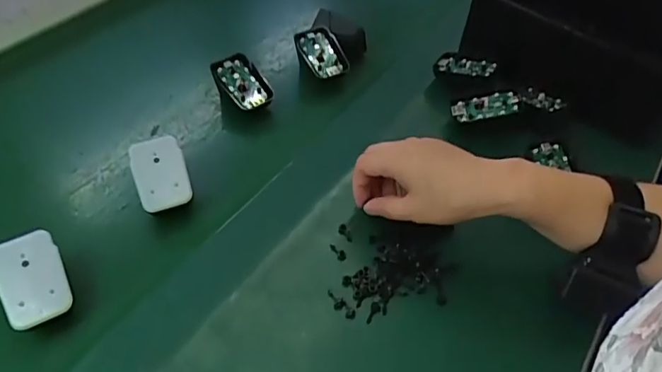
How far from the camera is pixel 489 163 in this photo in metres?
0.398

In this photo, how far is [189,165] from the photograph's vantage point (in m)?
0.464

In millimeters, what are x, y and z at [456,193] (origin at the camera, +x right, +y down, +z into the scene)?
(92, 5, 388)

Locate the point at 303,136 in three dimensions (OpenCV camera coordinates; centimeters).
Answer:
(-3.0, -5.4, 57.7)

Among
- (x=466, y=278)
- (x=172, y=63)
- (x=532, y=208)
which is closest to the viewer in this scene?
(x=532, y=208)

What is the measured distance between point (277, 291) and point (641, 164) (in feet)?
1.233

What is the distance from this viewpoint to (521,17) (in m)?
0.554

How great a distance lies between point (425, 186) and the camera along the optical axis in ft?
1.301

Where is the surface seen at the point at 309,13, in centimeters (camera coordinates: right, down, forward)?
(-2.7, -21.8, 67.0)

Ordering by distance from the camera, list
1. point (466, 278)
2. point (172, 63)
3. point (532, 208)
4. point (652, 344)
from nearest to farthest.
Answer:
point (652, 344) < point (532, 208) < point (466, 278) < point (172, 63)

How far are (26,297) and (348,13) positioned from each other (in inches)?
15.72

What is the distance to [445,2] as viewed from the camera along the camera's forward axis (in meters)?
0.656

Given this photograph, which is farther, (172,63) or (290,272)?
(172,63)

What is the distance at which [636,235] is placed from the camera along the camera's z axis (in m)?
0.364

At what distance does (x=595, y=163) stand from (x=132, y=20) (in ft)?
1.864

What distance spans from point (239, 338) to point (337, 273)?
0.301 ft

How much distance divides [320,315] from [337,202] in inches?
4.34

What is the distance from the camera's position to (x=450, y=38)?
0.809m

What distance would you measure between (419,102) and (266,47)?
247mm

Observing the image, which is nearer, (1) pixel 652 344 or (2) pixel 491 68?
(1) pixel 652 344

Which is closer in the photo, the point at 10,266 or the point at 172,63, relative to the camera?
the point at 10,266

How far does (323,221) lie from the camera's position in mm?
463

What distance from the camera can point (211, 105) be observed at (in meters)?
0.565
